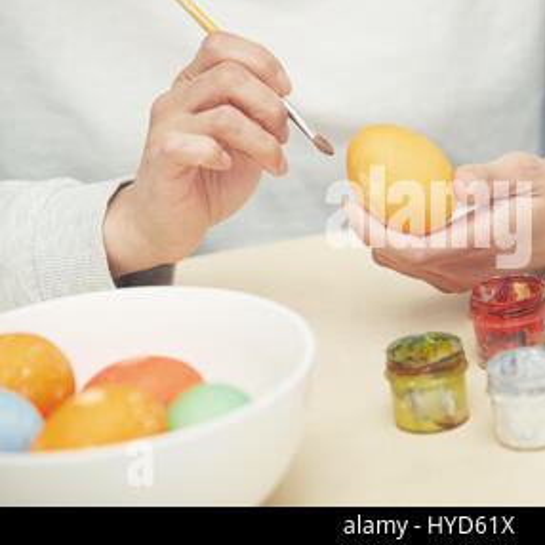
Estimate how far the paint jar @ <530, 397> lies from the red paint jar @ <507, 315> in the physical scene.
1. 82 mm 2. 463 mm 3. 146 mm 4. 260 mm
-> 1. 82 mm
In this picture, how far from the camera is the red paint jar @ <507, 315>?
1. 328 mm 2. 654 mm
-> 2. 654 mm
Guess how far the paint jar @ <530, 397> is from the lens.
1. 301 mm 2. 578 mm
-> 2. 578 mm
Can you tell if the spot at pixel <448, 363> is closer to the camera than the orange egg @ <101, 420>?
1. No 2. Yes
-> 1. No
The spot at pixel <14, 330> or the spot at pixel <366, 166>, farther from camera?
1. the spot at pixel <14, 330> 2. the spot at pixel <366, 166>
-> 2. the spot at pixel <366, 166>
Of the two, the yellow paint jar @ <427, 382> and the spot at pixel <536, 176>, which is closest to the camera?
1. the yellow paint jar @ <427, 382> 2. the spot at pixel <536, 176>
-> 1. the yellow paint jar @ <427, 382>
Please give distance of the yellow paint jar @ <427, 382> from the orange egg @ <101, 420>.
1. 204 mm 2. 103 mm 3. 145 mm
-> 3. 145 mm
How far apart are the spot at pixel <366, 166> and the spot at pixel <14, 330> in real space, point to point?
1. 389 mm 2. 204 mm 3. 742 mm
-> 2. 204 mm
